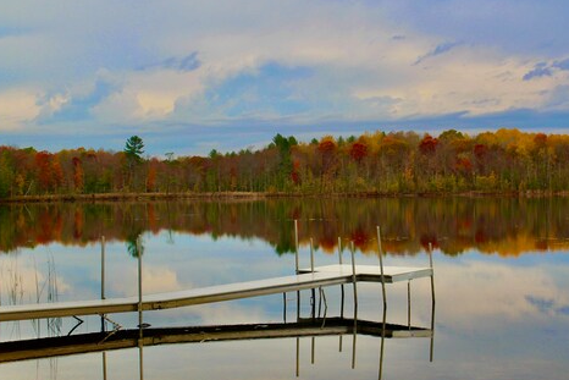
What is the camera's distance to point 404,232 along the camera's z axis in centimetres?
4259

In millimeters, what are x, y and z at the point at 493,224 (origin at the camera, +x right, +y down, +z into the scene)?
(13003, 2124, 48383)

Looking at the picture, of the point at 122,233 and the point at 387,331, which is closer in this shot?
the point at 387,331

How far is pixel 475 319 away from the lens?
1785cm

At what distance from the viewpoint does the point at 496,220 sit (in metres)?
51.9

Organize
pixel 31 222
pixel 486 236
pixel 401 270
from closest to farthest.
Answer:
pixel 401 270 → pixel 486 236 → pixel 31 222

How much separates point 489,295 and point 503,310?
2.45m

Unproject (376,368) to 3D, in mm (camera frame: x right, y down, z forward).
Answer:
(1575, 3044, 13284)

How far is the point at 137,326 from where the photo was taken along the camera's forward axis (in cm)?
1659

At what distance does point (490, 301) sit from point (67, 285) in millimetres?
12560

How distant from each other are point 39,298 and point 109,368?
831 cm

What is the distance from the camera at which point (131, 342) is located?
49.3 feet

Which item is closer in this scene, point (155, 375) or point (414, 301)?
point (155, 375)

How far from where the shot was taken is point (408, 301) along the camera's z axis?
64.0 feet

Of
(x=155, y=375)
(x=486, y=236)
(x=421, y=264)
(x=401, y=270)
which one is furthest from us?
(x=486, y=236)

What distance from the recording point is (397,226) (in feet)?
156

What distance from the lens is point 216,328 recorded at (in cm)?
1657

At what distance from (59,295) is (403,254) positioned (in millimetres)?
14899

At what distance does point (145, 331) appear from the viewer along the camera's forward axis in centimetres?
1602

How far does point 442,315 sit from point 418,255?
13169mm

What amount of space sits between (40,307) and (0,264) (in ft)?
49.3

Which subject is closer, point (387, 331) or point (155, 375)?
point (155, 375)

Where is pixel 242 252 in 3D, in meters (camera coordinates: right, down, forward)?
(-1.86, 2.76, 34.67)
